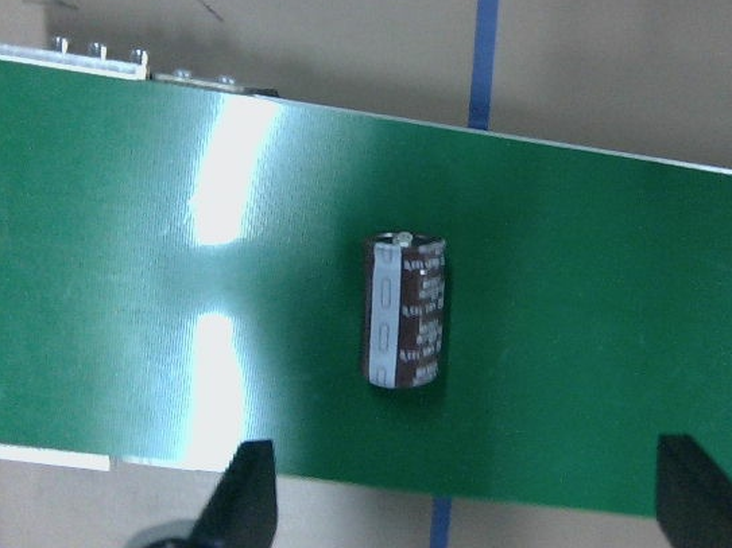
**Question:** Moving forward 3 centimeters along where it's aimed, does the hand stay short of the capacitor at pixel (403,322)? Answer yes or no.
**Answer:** Yes.

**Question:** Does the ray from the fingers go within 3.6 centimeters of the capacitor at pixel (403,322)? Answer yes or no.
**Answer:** Yes.

